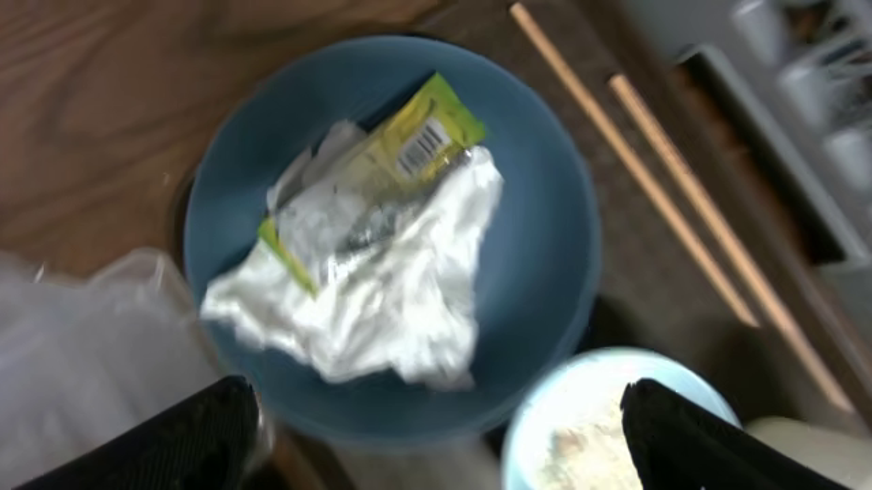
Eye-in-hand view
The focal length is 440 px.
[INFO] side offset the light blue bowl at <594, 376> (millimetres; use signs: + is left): -89
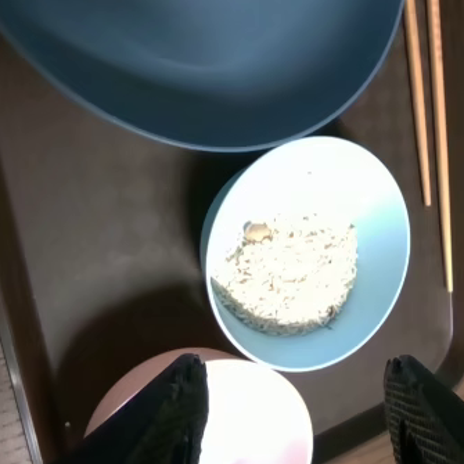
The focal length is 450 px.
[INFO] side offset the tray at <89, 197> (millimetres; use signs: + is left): 98
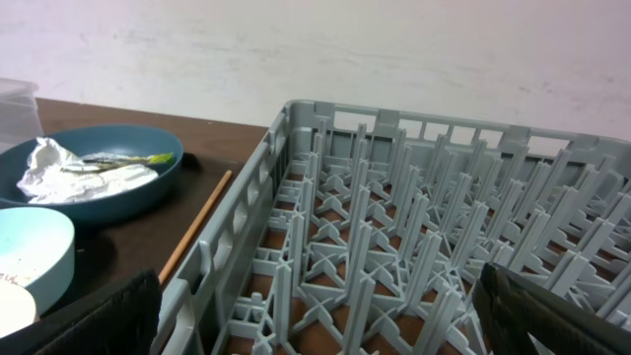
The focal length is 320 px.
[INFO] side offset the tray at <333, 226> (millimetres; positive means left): -22
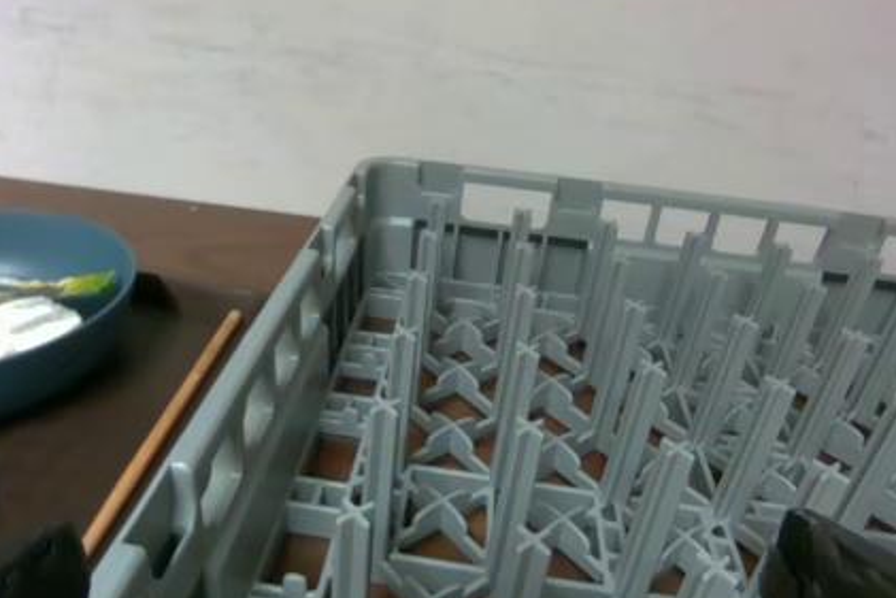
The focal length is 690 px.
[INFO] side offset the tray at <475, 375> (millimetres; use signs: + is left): -34
